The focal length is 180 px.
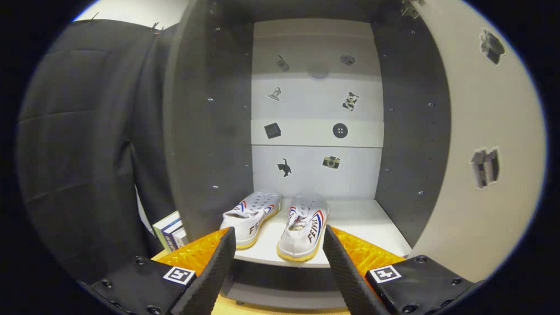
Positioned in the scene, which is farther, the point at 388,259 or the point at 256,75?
the point at 256,75

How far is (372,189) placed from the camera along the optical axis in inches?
17.30

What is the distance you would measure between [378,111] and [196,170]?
43.4 centimetres

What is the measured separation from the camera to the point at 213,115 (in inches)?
11.06

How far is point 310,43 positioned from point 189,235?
1.854ft

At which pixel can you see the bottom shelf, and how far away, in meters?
(361, 224), 0.323 meters

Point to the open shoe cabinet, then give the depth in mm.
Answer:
(211, 118), 277 mm

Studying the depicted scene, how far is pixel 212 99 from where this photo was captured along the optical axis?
0.274 metres

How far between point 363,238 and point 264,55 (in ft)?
1.821

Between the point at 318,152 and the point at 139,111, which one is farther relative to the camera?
the point at 139,111

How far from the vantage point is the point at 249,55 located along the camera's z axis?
1.356 feet

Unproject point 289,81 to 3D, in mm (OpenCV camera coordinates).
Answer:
(24, -225, 435)

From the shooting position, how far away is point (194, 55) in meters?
0.203

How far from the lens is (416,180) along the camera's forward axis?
0.246 m

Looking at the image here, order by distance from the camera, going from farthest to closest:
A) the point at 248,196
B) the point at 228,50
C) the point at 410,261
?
the point at 248,196 > the point at 228,50 > the point at 410,261

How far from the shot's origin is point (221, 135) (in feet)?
1.035

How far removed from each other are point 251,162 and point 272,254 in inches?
11.13

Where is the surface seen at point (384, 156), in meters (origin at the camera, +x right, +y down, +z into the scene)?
(0.260, -0.002, 0.401)

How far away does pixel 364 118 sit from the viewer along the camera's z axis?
16.29 inches
